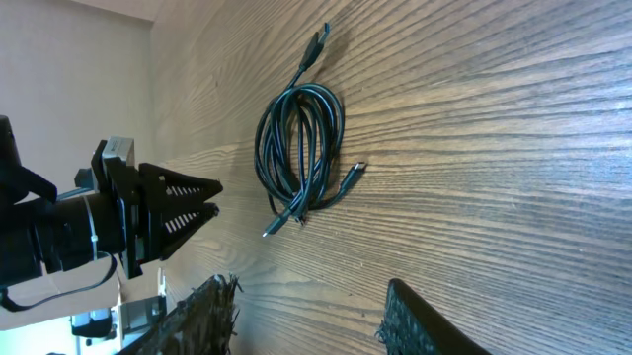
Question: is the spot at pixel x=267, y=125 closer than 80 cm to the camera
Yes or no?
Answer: yes

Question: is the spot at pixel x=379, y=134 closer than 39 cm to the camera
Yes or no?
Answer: yes

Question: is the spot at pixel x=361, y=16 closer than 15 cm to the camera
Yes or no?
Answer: no

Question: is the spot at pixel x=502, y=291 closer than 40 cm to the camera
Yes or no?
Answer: yes

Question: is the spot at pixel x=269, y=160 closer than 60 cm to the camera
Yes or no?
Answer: yes

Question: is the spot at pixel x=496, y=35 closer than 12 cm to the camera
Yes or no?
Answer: no

